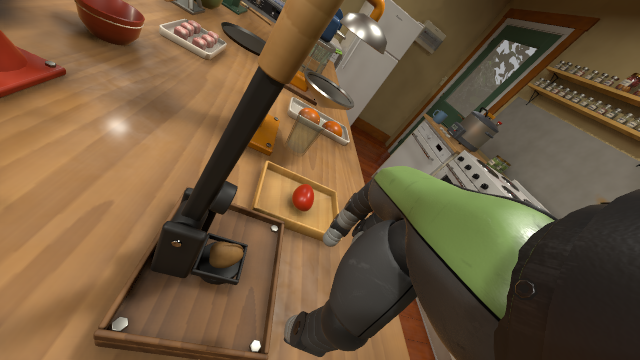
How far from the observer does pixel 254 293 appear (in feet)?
0.887

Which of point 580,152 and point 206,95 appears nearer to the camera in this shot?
point 206,95

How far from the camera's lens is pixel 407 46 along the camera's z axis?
8.282 feet

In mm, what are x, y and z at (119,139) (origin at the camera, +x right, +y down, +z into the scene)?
(-283, -57, 336)

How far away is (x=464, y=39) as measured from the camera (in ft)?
10.031

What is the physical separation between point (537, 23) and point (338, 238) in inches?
134.70

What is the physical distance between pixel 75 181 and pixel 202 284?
0.617ft

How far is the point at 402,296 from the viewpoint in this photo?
8.3 cm

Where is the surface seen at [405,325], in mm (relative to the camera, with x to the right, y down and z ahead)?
(545, 927, 1517)

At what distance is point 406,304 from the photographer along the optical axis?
8.6 cm

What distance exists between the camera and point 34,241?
0.216 meters

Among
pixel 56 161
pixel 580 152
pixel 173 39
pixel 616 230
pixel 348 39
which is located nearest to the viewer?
pixel 616 230

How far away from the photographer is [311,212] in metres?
0.439

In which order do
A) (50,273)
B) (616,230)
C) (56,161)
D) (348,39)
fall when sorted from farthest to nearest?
1. (348,39)
2. (56,161)
3. (50,273)
4. (616,230)

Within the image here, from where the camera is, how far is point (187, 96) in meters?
0.491

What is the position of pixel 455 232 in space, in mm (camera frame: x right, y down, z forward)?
(36, 14, 64)

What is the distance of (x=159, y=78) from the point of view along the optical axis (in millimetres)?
482

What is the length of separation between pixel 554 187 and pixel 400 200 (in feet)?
7.603

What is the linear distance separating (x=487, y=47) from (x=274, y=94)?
3.682 m

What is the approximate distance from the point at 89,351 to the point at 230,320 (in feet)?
0.348

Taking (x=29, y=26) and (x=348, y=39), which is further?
(x=348, y=39)

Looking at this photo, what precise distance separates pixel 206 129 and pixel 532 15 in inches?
137.26

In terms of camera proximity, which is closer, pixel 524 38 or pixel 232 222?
pixel 232 222
